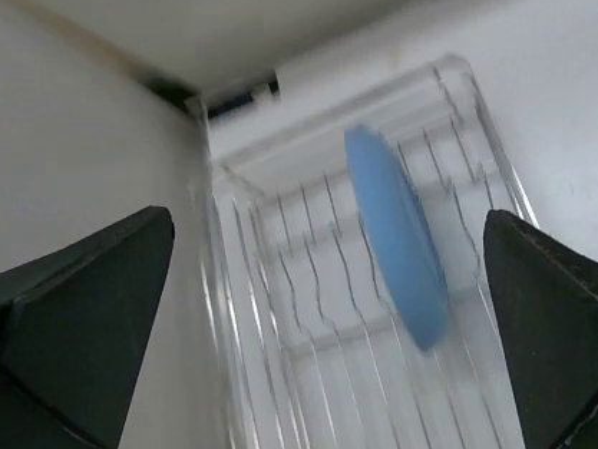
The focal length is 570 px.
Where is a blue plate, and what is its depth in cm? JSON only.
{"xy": [386, 195], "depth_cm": 41.6}
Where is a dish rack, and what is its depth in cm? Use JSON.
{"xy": [342, 409], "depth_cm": 57.1}
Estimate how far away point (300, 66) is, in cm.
72.8
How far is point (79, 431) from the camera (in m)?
0.101
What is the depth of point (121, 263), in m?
0.119
